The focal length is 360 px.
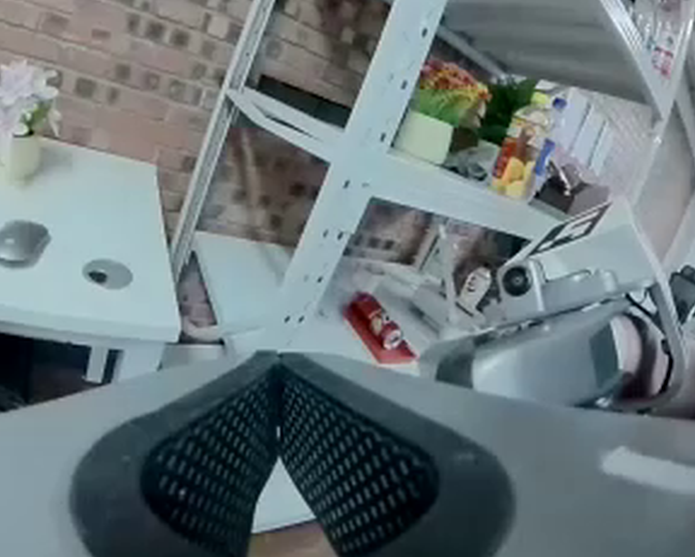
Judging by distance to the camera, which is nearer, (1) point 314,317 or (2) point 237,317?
(2) point 237,317

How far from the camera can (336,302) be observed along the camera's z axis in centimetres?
90.5

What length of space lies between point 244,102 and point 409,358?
26.62 inches

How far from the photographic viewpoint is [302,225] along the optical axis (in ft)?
3.871

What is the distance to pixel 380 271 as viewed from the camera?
4.520ft

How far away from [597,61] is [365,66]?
0.635 m

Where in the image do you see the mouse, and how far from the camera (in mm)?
(15,244), 355 mm

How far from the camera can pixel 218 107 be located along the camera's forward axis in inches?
30.71

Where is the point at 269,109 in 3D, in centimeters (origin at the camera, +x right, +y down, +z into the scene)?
(-13.6, -30.2, 59.6)

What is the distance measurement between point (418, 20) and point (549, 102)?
0.455 metres

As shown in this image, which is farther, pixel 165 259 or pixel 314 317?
pixel 314 317

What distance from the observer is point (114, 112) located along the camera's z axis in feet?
2.291

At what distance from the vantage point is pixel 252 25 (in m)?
0.695

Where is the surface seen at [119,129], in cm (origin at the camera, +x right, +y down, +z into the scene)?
(-56.0, -34.9, 72.9)

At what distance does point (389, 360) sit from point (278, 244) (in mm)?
543

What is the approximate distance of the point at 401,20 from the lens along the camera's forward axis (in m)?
0.320

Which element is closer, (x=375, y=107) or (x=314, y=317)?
(x=375, y=107)

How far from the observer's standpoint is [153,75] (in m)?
0.696
